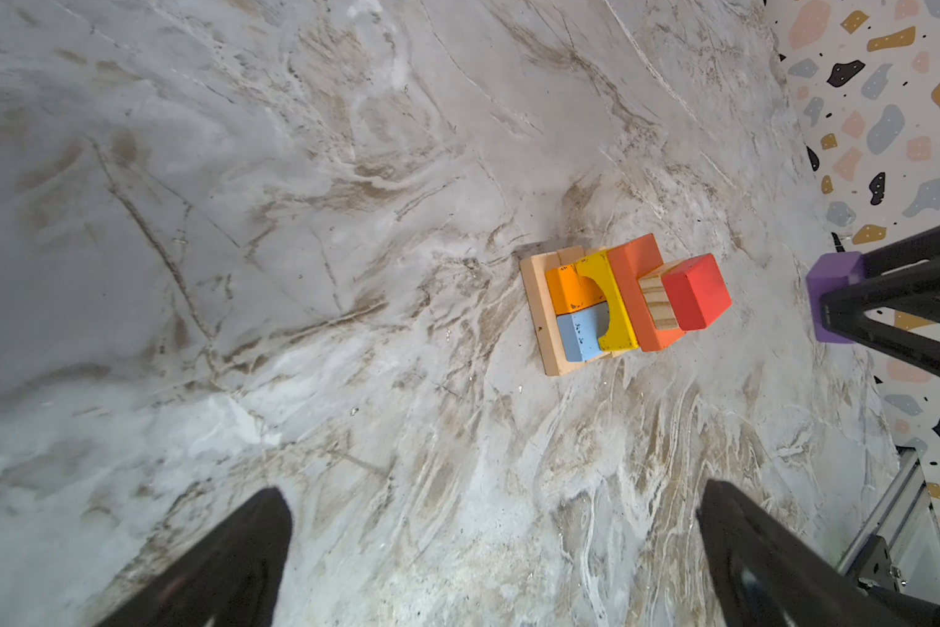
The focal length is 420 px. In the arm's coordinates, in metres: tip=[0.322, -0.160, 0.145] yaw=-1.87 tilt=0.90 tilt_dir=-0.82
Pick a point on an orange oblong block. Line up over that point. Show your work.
Orange oblong block: pixel (576, 292)
Spot straight below the gripper: (345, 458)
Gap right in the picture ≈ 0.128 m
Gap up in the picture ≈ 0.087 m
Picture right, in the arm's axes = (cos(yaw), sin(yaw)) = (cos(-1.87), sin(-1.87)) = (-0.295, -0.956)
Picture up, in the arm's axes = (-sin(yaw), cos(yaw)) = (0.956, -0.295)
Move = gap right × picture right + gap up × picture up = 0.128 × (-0.295, -0.956) + 0.087 × (0.956, -0.295) = (0.045, -0.148) m
Target = tip + move = (0.322, -0.160) + (0.045, -0.148) = (0.367, -0.308) m
Length of the move = √(0.045² + (-0.148)²) = 0.155 m
Lined up before moving (within 0.02 m)? 0.155 ≥ 0.02, so no
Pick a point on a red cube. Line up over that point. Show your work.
Red cube: pixel (696, 290)
Spot straight below the gripper: (345, 458)
Gap right in the picture ≈ 0.143 m
Gap up in the picture ≈ 0.075 m
Picture right, in the arm's axes = (cos(yaw), sin(yaw)) = (cos(-1.87), sin(-1.87)) = (-0.295, -0.956)
Picture up, in the arm's axes = (-sin(yaw), cos(yaw)) = (0.956, -0.295)
Move = gap right × picture right + gap up × picture up = 0.143 × (-0.295, -0.956) + 0.075 × (0.956, -0.295) = (0.030, -0.159) m
Target = tip + move = (0.322, -0.160) + (0.030, -0.159) = (0.352, -0.319) m
Length of the move = √(0.030² + (-0.159)²) = 0.162 m
Lined up before moving (within 0.02 m)? 0.162 ≥ 0.02, so no
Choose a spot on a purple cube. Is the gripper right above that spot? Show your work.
Purple cube: pixel (836, 272)
Spot straight below the gripper: (345, 458)
Gap right in the picture ≈ 0.162 m
Gap up in the picture ≈ 0.073 m
Picture right, in the arm's axes = (cos(yaw), sin(yaw)) = (cos(-1.87), sin(-1.87)) = (-0.295, -0.956)
Picture up, in the arm's axes = (-sin(yaw), cos(yaw)) = (0.956, -0.295)
Move = gap right × picture right + gap up × picture up = 0.162 × (-0.295, -0.956) + 0.073 × (0.956, -0.295) = (0.022, -0.176) m
Target = tip + move = (0.322, -0.160) + (0.022, -0.176) = (0.344, -0.336) m
Length of the move = √(0.022² + (-0.176)²) = 0.177 m
Lined up (within 0.02 m)? 0.177 ≥ 0.02, so no
